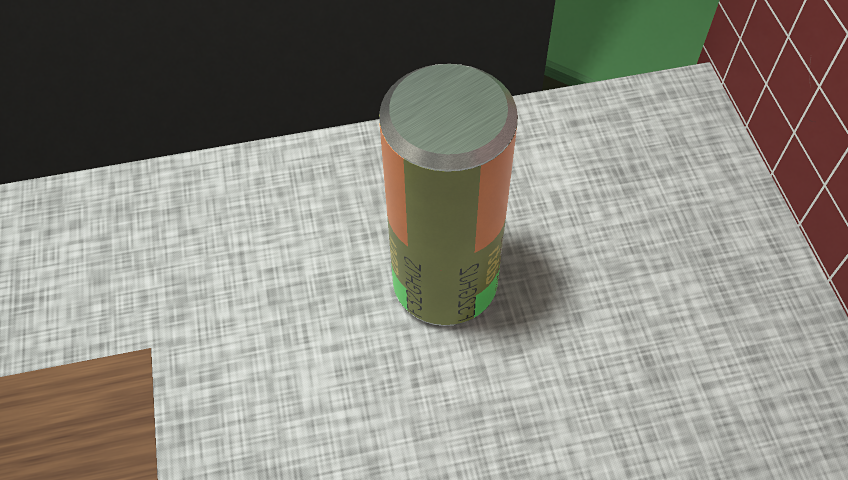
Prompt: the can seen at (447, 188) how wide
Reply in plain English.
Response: The width of the can seen at (447, 188) is 5.0 cm.

